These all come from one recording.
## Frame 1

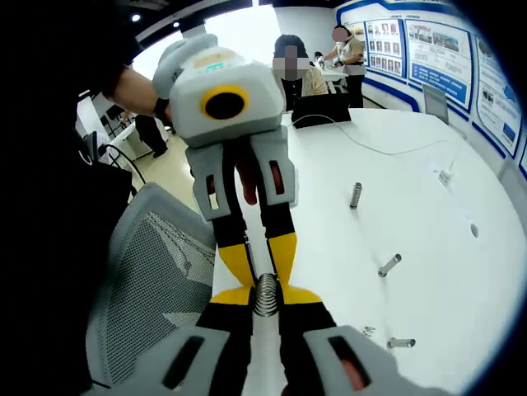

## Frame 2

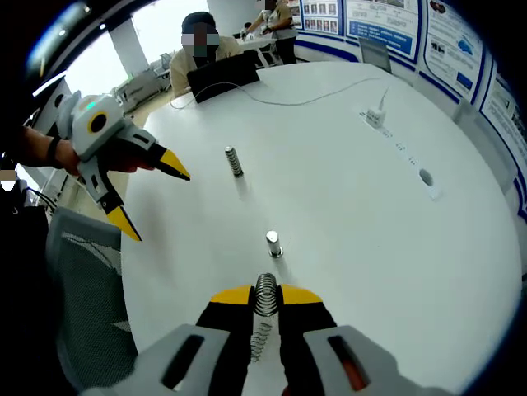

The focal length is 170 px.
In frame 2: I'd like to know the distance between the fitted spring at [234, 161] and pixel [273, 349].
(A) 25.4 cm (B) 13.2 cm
A

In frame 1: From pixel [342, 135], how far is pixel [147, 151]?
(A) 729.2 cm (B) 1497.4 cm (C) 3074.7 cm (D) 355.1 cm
D

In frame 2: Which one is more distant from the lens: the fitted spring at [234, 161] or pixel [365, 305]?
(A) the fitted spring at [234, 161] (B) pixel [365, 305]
A

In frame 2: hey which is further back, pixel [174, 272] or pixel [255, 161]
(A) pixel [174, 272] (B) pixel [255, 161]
B

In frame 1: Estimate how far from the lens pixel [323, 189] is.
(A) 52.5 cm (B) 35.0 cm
B

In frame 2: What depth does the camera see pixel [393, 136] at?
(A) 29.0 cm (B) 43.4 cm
A

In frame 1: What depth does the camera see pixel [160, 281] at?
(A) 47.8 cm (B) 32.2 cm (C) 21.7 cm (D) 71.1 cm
C

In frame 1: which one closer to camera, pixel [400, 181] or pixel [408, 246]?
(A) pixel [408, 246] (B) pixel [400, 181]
A

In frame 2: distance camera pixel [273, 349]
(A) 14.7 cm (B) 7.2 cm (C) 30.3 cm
A

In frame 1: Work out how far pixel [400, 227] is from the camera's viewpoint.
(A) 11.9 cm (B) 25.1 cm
B

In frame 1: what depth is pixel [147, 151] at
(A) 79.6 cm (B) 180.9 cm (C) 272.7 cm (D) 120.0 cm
C

